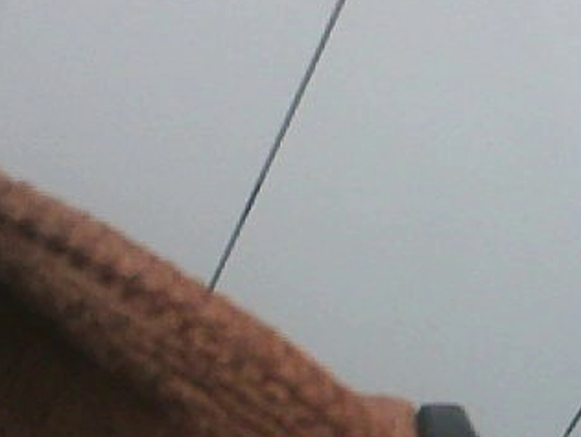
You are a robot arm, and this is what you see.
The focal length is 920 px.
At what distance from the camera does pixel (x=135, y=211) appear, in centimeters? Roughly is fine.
The depth is 105 cm.

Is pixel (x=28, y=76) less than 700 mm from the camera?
Nope

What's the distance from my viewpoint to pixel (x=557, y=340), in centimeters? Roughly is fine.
84 cm or so.

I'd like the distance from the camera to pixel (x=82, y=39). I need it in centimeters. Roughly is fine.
It's roughly 103 cm from the lens.

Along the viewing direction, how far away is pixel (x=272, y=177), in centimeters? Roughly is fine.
Looks like 95 cm.

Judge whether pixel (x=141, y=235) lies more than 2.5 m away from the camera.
Nope

